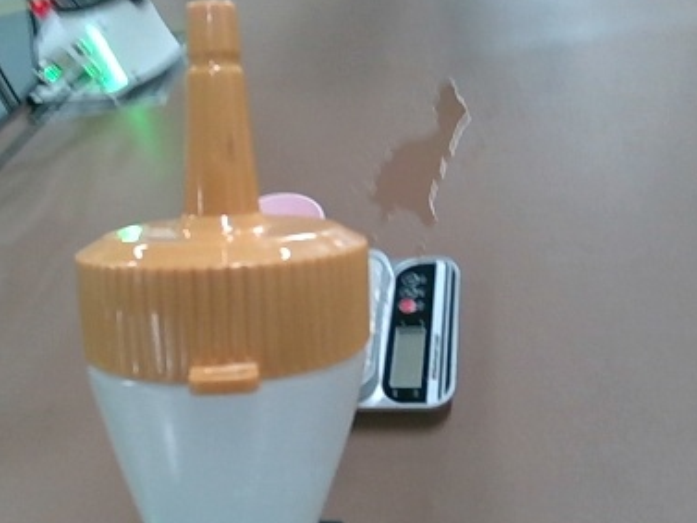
**How far does the camera sit from pixel (28, 272)? Tell me briefly.**
About 73.1 cm from the camera.

**Pixel (500, 194) — depth? Tell me briefly.**
Close to 66.8 cm.

**does pixel (78, 492) sit closer to the lens than pixel (280, 296) does**
no

**Find the distance between pixel (481, 93) and the camera. Tell me briefly.**
Close to 79.9 cm.

**distance from camera to pixel (13, 244)? Tell me briefly.**
Depth: 77.6 cm.

**depth of pixel (611, 366)
Tell me briefly.**
Roughly 50.5 cm.

